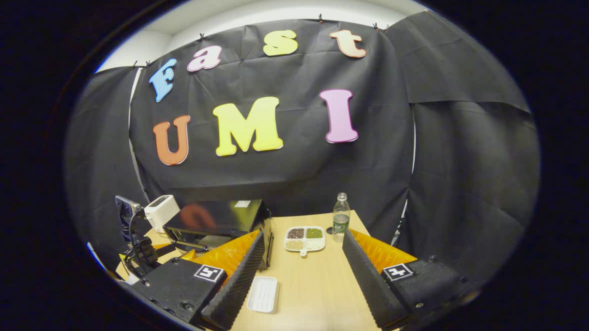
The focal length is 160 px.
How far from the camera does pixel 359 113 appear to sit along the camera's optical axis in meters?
0.696

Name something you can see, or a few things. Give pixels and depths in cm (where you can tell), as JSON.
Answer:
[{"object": "oven", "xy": [220, 218], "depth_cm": 44.9}, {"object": "white tray", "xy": [263, 293]}]

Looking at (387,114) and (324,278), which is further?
(387,114)

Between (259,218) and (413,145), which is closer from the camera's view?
(259,218)

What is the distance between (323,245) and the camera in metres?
0.516

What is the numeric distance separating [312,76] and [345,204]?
67.3 cm

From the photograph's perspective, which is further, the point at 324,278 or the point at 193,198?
the point at 193,198

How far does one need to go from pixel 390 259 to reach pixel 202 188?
86.3 centimetres

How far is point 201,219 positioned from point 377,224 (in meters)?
0.944

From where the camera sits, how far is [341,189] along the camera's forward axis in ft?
2.557

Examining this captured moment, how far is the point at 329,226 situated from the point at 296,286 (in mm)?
347

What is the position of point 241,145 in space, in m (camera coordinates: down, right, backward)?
(-0.111, -0.256, -0.741)

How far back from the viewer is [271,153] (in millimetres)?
746

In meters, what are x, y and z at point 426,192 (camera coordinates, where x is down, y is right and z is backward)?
(0.153, 0.692, -0.621)

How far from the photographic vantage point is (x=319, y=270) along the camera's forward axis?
1.337ft

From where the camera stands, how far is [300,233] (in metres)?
0.594

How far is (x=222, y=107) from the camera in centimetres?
70.9

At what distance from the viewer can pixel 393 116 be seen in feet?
2.244
